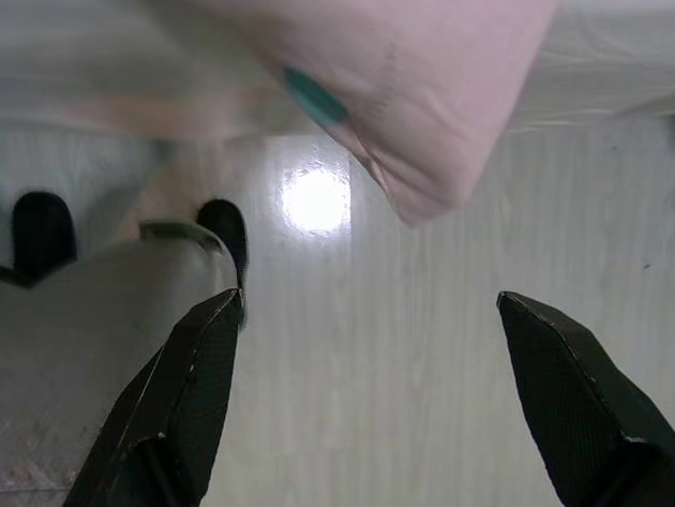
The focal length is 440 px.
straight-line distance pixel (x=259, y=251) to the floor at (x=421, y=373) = 321 millimetres
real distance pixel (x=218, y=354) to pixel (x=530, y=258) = 678 millimetres
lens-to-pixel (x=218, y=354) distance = 92 millimetres
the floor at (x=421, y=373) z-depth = 692 millimetres
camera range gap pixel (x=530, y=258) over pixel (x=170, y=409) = 614 millimetres
